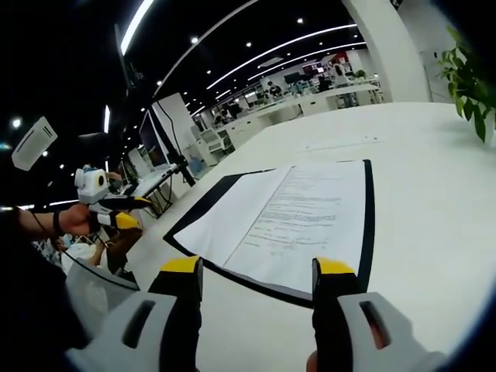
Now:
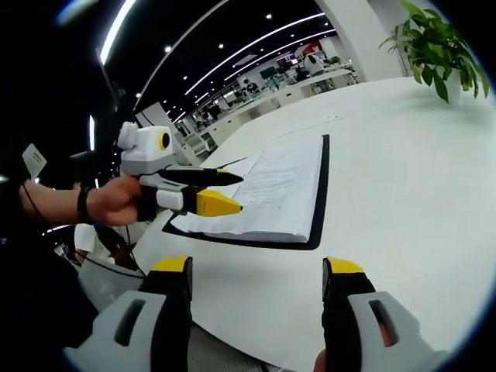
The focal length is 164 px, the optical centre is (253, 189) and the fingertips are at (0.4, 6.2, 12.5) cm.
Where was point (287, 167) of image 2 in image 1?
[325, 195]
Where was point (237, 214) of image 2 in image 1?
[259, 250]
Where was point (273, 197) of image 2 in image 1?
[309, 237]
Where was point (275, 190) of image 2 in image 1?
[311, 226]
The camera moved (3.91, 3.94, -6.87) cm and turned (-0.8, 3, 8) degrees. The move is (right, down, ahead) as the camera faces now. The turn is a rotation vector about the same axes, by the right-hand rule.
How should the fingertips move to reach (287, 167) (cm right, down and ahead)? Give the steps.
Same point in image 1: (325, 195)
Lens distortion: too large to triangulate
Depth ≈ 34.2 cm
Right of the camera ≈ 7.2 cm
Down from the camera ≈ -4.9 cm
From the fingertips = (right, down, depth) - fingertips = (7.2, -4.9, 34.2) - (0.4, 6.2, 12.5) = (6.8, -11.1, 21.7) cm
Between the fingers? no
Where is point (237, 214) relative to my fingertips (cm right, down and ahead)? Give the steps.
Same point in image 1: (259, 250)
Lens distortion: too large to triangulate
Depth ≈ 30.0 cm
Right of the camera = (x - centre x) · depth / focal length = (237 - 253) · 30.0 / 164 = -2.9 cm
Down from the camera = (y - centre y) · depth / focal length = (214 - 189) · 30.0 / 164 = 4.6 cm
From the fingertips = (right, down, depth) - fingertips = (-2.9, 4.6, 30.0) - (0.4, 6.2, 12.5) = (-3.3, -1.6, 17.5) cm
Between the fingers? no
